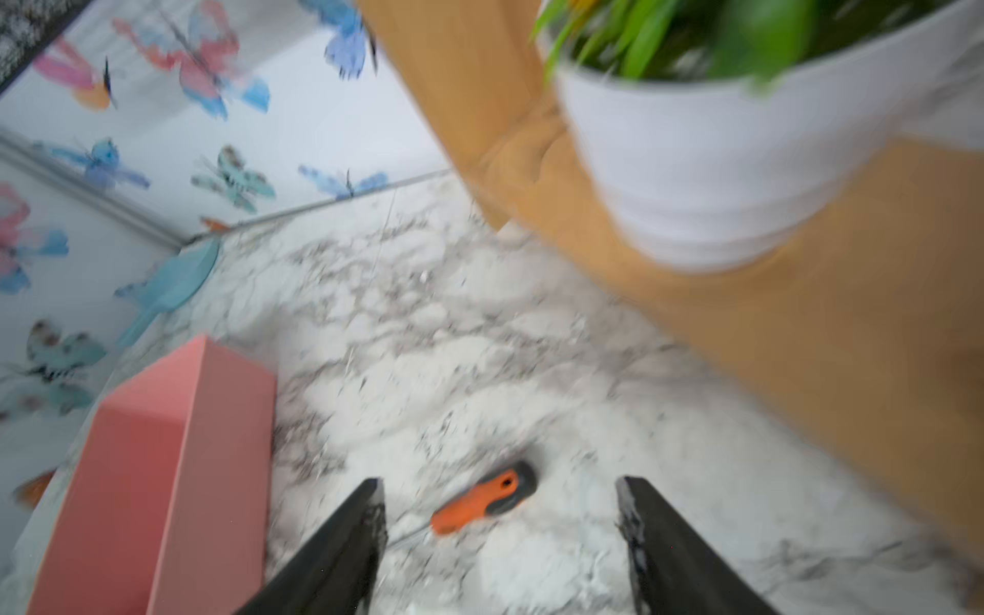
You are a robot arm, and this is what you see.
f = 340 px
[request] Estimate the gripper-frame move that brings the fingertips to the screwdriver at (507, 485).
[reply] Right: 0.8 cm, down: 11.1 cm and forward: 9.0 cm
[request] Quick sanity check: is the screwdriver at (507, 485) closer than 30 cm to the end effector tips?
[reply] Yes
